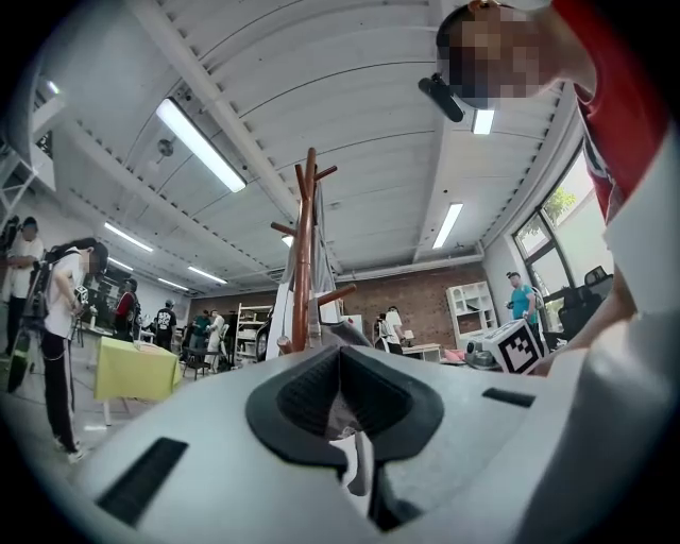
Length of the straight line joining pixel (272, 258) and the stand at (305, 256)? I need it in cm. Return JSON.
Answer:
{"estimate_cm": 379.7}
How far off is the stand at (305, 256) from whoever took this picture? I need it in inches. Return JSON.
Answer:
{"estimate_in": 14.0}
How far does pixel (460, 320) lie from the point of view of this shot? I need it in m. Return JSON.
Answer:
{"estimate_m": 3.119}
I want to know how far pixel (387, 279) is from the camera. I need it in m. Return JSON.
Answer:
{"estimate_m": 4.021}
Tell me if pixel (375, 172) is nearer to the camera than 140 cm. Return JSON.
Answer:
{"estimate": false}
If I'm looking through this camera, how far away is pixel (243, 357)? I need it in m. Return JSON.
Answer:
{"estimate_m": 3.772}
